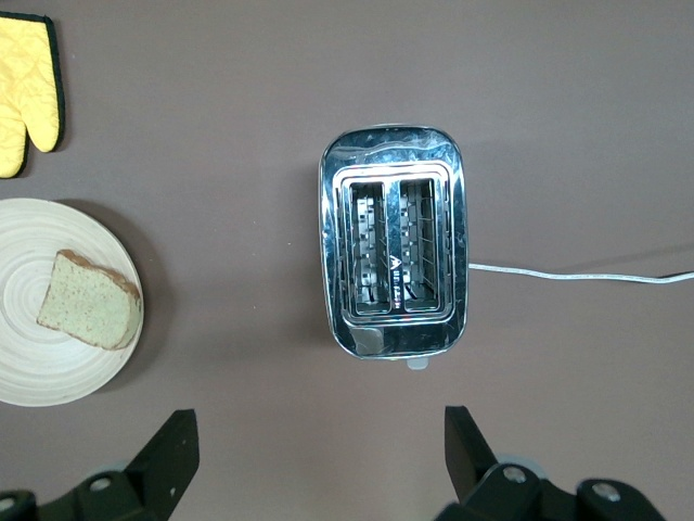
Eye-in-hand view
<question>Could you tell me how far to the left or right the toaster is from the fingers? Answer in a sentence.</question>
<answer>For the fingers to line up with the toaster, the hand should shift 64 millimeters to the right.</answer>
<question>How far in front of the end effector tip, along its axis, is the toaster? Answer in a sentence.</question>
<answer>Measured along the approach axis, the fingertips are short of the toaster by 287 millimeters.</answer>
